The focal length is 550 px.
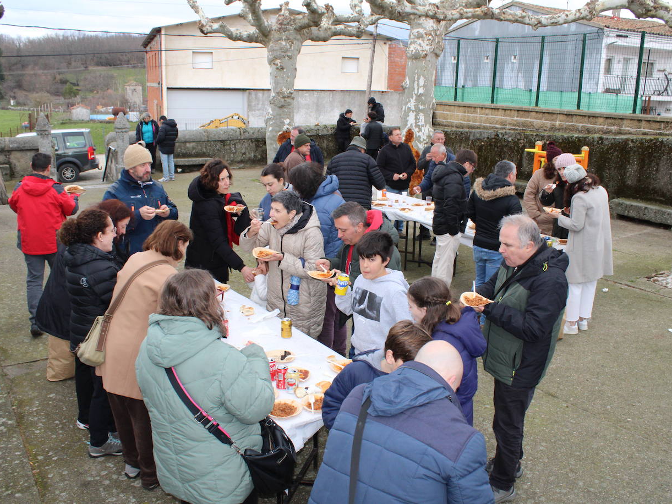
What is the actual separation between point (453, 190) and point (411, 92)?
732 cm

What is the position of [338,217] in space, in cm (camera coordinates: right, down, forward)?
(2, -25, 407)

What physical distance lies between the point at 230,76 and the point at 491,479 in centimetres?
3738

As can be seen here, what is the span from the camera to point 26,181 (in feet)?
18.0

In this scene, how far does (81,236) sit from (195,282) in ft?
4.66

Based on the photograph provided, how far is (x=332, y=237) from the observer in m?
4.96

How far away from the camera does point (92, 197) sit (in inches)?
497

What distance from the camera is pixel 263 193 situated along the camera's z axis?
1310cm

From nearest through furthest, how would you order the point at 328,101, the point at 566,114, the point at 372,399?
the point at 372,399
the point at 566,114
the point at 328,101

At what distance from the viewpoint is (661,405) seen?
4589mm

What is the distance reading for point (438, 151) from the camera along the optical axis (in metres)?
7.69

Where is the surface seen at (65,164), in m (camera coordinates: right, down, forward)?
(-8.37, -2.70, 17.19)

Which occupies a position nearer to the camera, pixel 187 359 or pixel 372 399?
pixel 372 399

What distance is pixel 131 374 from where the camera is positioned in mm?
3200

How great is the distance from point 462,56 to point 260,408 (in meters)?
17.3

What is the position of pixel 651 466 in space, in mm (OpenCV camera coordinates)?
(2189, 1485, 3843)

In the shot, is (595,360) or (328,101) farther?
(328,101)

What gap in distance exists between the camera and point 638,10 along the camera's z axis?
278 inches

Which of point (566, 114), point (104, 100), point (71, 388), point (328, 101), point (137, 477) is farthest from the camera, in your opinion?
point (104, 100)

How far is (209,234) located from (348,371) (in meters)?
2.82

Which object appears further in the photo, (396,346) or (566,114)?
(566,114)

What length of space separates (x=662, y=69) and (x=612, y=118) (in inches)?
64.4

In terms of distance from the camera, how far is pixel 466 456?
6.01 feet
